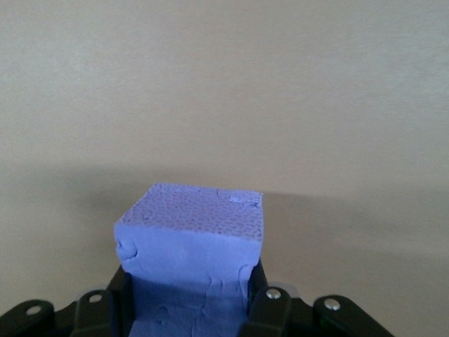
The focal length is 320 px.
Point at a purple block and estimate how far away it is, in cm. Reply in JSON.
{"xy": [189, 240], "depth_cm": 12.4}
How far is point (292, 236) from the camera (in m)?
0.249
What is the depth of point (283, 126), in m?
0.243
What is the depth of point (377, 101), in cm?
23.0
